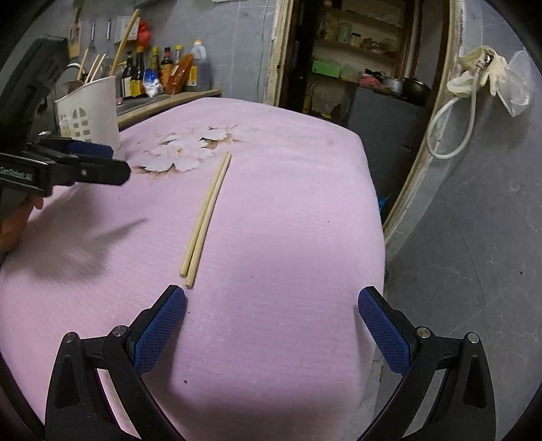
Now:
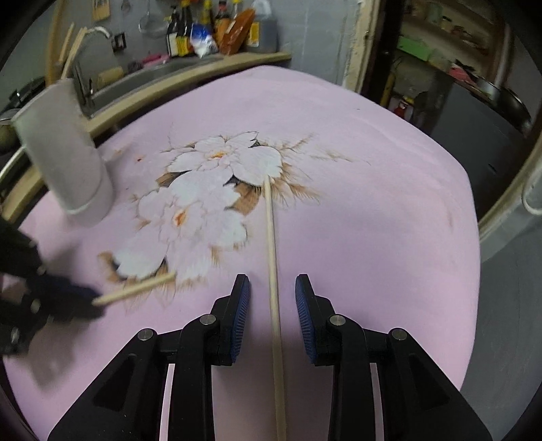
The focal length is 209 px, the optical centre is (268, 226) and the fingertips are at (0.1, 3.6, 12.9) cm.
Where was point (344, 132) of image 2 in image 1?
[260, 121]
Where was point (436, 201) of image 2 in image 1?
[320, 139]
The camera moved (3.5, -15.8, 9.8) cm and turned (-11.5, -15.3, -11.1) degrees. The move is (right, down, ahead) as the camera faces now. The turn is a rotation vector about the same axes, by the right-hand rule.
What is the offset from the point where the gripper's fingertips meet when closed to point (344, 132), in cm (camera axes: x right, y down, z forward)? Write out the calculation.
In image 1: (260, 121)
Lens distortion: too large to triangulate
Depth by eye ≈ 21.4 cm
Right of the camera ≈ 8.7 cm
Down from the camera ≈ -10.9 cm
Offset = (right, down, depth) - fingertips = (8.7, -10.9, 21.4) - (0.1, 3.6, 12.9) = (8.6, -14.5, 8.5) cm
Between the fingers? no
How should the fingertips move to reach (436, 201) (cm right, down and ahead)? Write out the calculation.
In image 1: (320, 139)
Lens distortion: too large to triangulate
Depth by eye ≈ 16.2 cm
Right of the camera ≈ 17.2 cm
Down from the camera ≈ -2.6 cm
Offset = (right, down, depth) - fingertips = (17.2, -2.6, 16.2) - (0.1, 3.6, 12.9) = (17.1, -6.2, 3.3) cm
Between the fingers? no
